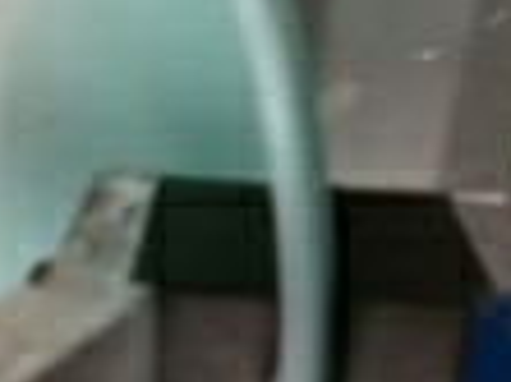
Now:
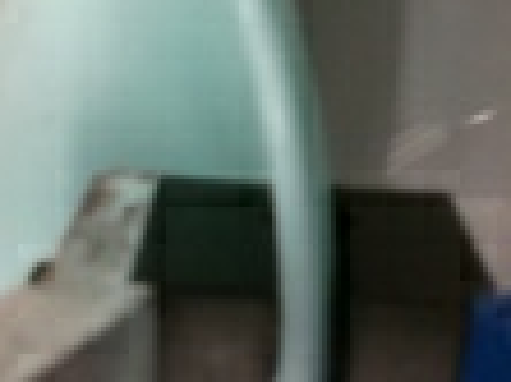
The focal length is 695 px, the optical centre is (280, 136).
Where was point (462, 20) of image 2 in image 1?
[372, 14]
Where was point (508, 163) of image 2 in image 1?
[407, 129]
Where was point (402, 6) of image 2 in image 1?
[324, 1]
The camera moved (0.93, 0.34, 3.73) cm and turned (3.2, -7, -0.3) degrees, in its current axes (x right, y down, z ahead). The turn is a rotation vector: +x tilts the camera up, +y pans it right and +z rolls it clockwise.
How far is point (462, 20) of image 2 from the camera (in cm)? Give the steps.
Same point in image 1: (372, 14)
Lens distortion: small
With the camera's turn undone = (372, 14) rotated by (-3.2, 7, 0.3) degrees = (460, 52)
Shift in y = 52 - 20 = 32 px
Pixels from centre = 52 - 136 = -84 px
Depth = (focal length × move down - pixels from centre × move ahead) / shift = (695 × 0.34 - (-84) × 3.73) / 32 = (236.3 - (-313.32)) / 32 = 549.62 / 32 = 17.2 cm
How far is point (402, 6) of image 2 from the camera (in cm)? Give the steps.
Same point in image 1: (324, 1)
Lens distortion: small
With the camera's turn undone = (324, 1) rotated by (-3.2, 7, 0.3) degrees = (410, 40)
Shift in y = 40 - 6 = 34 px
Pixels from centre = 40 - 136 = -96 px
Depth = (focal length × move down - pixels from centre × move ahead) / shift = (695 × 0.34 - (-96) × 3.73) / 34 = (236.3 - (-358.08)) / 34 = 594.38 / 34 = 17.5 cm
